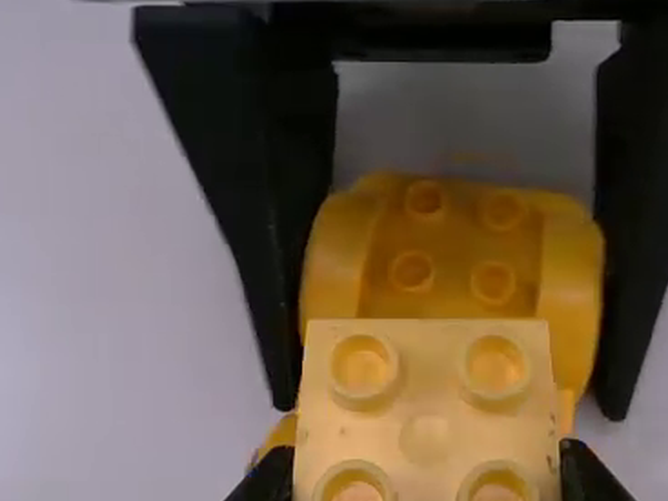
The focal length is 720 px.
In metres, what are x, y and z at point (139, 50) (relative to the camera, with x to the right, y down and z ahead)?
(-0.030, -0.031, 0.114)

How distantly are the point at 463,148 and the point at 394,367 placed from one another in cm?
10.4

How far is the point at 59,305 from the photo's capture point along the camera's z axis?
179 mm

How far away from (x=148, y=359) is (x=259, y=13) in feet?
0.292

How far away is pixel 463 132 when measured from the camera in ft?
0.598

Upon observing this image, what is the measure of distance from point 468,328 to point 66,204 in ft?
0.438

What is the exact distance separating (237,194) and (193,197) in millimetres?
65

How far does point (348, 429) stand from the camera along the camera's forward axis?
0.087m

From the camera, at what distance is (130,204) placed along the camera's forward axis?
18.8 centimetres

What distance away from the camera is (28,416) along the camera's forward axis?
16.8cm

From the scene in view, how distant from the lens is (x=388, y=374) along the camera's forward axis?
0.286 feet

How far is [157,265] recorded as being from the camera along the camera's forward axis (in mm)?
179

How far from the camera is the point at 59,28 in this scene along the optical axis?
0.220m

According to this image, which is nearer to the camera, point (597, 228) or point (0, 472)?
point (597, 228)

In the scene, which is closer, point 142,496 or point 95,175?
point 142,496

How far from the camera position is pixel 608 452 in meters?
0.143

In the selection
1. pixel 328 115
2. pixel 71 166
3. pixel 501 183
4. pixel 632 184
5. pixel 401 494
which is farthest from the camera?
pixel 71 166

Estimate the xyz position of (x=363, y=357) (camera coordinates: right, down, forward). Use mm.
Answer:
(4, 14, 93)

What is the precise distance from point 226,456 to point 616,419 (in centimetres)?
8.1

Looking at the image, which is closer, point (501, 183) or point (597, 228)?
point (597, 228)

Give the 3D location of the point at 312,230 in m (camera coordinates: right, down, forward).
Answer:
(-0.004, -0.004, 0.136)

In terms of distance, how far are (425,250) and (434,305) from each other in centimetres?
1.0

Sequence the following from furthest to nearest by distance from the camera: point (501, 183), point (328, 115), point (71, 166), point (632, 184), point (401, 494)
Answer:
point (71, 166), point (501, 183), point (328, 115), point (632, 184), point (401, 494)
